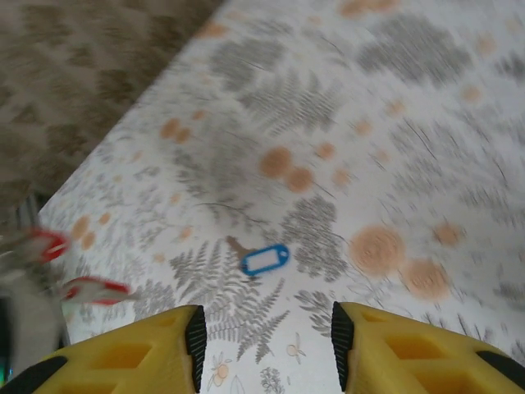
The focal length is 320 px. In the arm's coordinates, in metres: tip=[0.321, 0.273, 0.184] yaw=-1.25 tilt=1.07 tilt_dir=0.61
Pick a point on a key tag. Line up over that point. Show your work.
Key tag: at (272, 258)
Spot straight below the gripper: (380, 362)
Error right in the picture ~ -0.081 m
Error up in the picture ~ 0.093 m
Picture right, in the arm's axes = (cos(yaw), sin(yaw)) = (cos(-1.25), sin(-1.25)) = (0.315, -0.949)
Picture up, in the arm's axes = (-sin(yaw), cos(yaw)) = (0.949, 0.315)
Move = error right * picture right + error up * picture up = -0.081 * (0.315, -0.949) + 0.093 * (0.949, 0.315) = (0.063, 0.106) m
Goal = tip + move = (0.321, 0.273) + (0.063, 0.106) = (0.384, 0.379) m
Length of the move = sqrt(0.063**2 + 0.106**2) = 0.123 m
Lined up before the move (within 0.02 m)? 0.123 >= 0.02, so no
